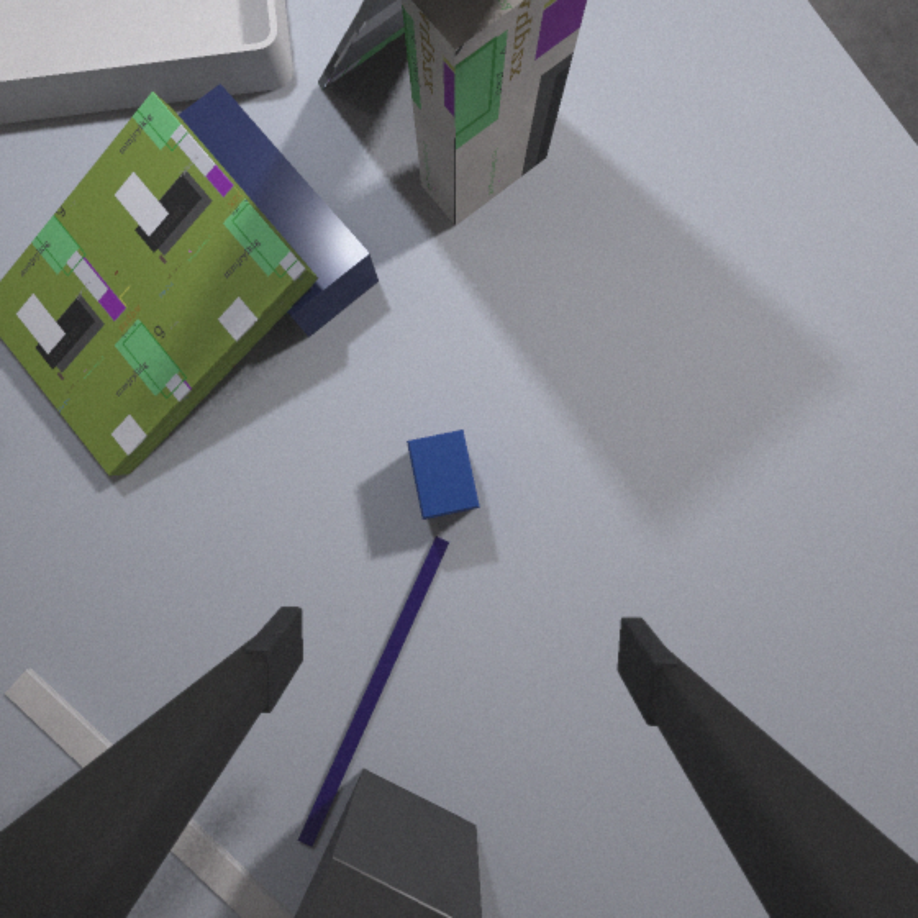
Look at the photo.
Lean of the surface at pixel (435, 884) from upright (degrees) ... 0°
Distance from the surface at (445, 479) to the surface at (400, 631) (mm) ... 98 mm
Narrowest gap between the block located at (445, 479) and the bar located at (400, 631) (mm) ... 11 mm
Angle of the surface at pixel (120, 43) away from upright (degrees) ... 90°
